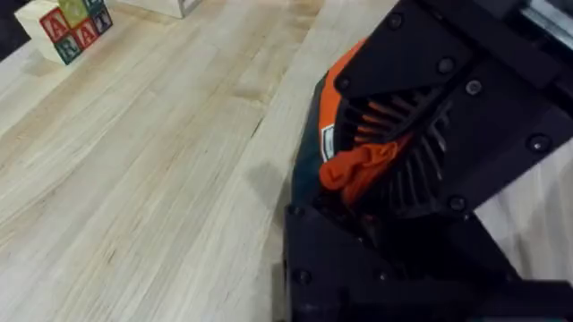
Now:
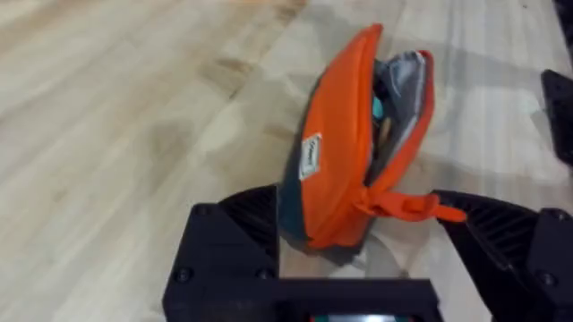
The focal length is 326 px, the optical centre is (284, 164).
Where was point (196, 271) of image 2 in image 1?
on the gripper
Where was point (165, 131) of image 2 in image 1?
[195, 179]
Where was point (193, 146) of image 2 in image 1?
[223, 189]
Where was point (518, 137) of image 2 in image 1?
out of view
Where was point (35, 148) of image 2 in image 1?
[84, 215]
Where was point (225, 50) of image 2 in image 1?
[242, 82]
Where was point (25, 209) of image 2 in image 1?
[82, 276]
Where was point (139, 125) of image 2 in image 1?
[171, 176]
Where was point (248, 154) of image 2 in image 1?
[277, 189]
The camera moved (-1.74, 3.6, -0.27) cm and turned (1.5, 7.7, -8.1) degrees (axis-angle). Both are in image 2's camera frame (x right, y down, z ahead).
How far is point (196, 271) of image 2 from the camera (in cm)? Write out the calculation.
In image 1: it moves with the camera, so can't triangulate
Estimated depth ≈ 12.8 cm
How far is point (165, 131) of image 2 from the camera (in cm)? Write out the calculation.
In image 1: (195, 179)
Lens distortion: small
Corrected for the turn = (195, 179) rotated by (-1.5, -7.7, 8.1) degrees = (144, 172)
Parallax in y = 172 - 131 = 41 px
Pixels from centre = 172 - 164 = 8 px
Depth = (focal length * move down - pixels from centre * move ahead) / parallax = (326 * 3.6 - 8 * (-0.27)) / 41 = (1173.6 - (-2.16)) / 41 = 1175.76 / 41 = 28.7 cm
